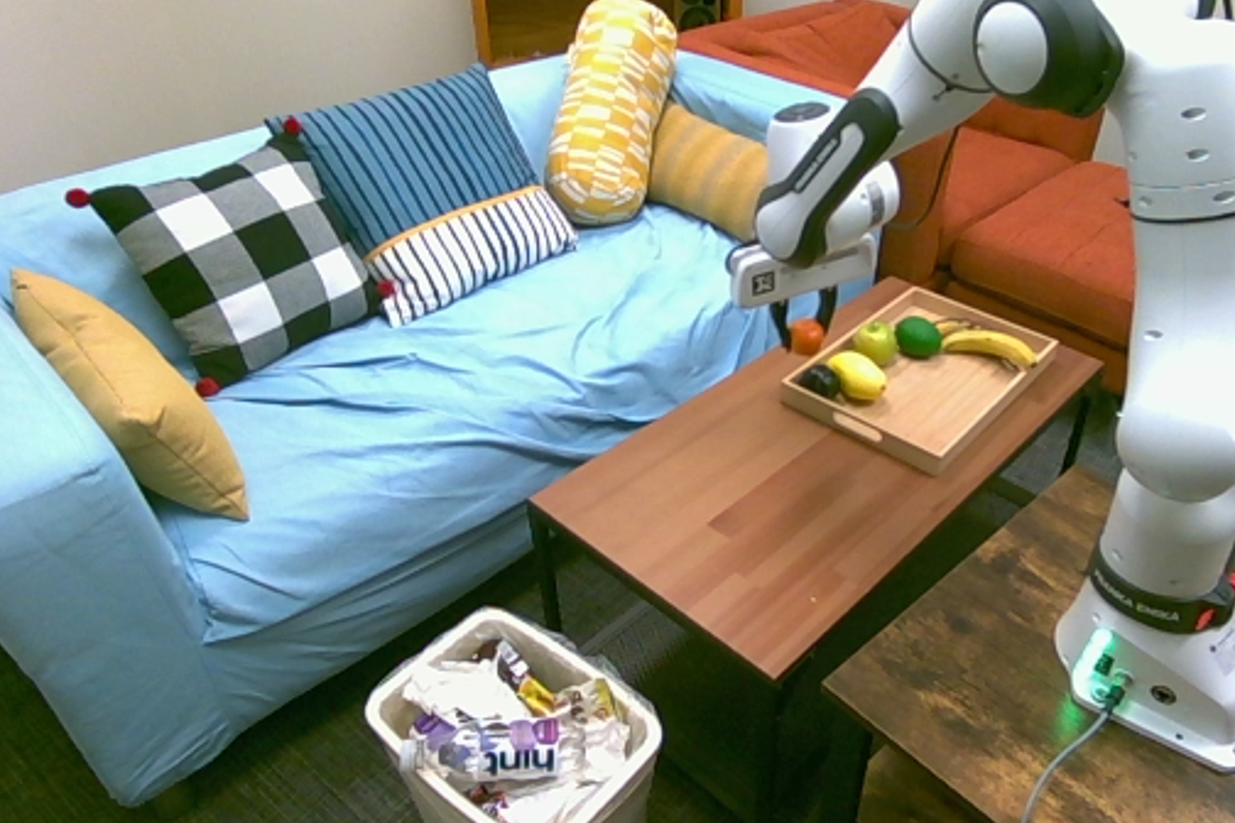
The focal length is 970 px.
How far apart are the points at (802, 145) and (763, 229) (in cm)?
11.8
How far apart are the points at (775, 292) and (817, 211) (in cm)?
25.3
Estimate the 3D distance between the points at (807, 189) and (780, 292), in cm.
26.4
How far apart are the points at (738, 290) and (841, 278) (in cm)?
14.6
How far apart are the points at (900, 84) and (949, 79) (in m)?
0.05
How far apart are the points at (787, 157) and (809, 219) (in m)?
0.14
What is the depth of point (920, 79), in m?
0.92
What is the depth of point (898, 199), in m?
1.14
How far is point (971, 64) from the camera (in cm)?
88.3
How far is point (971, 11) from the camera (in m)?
0.85
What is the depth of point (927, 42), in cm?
91.4
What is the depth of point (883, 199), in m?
1.12
